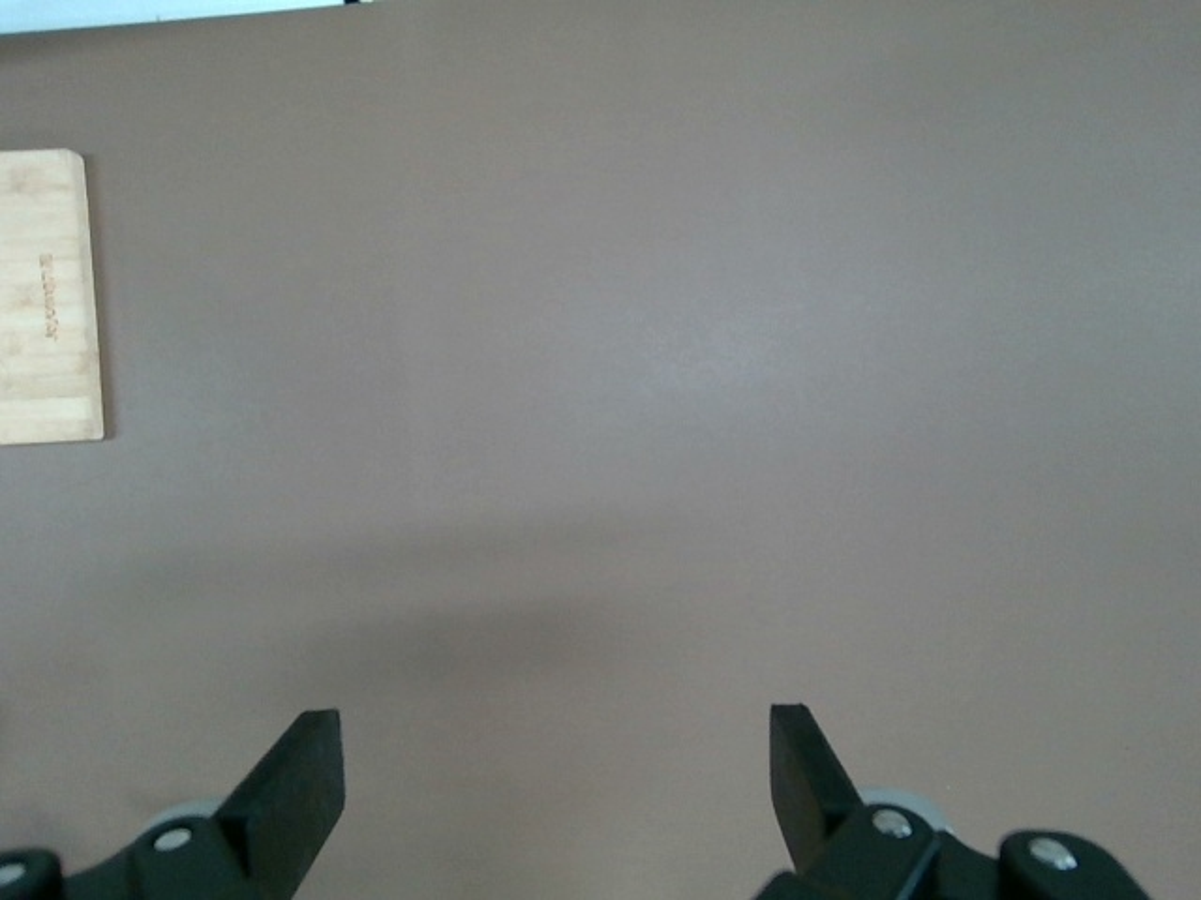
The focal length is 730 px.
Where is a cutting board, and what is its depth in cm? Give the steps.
Pixel: (47, 295)
Edge pixels: (51, 150), (51, 441)
Size in the image = 441 - 150 = 291 px
Actual size ≈ 23.9 cm
Depth = focal length * actual size / size in the image = 730 * 23.9 / 291 = 60.0 cm
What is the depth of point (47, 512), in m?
0.618
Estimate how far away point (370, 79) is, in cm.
60.1
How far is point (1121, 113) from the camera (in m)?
0.594
